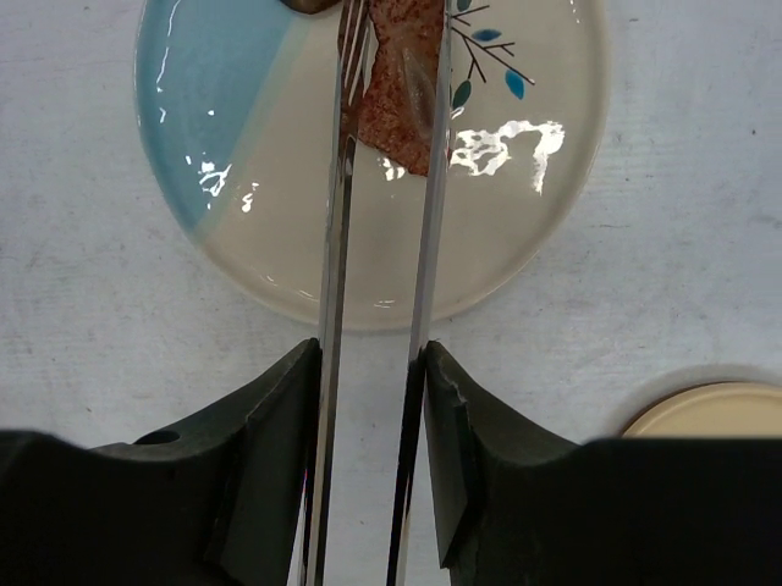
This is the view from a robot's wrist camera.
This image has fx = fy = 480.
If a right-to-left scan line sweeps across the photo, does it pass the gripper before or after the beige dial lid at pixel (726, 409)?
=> after
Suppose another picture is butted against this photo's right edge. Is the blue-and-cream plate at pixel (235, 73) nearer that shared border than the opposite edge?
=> no
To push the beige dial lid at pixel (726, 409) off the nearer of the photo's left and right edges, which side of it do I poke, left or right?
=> left
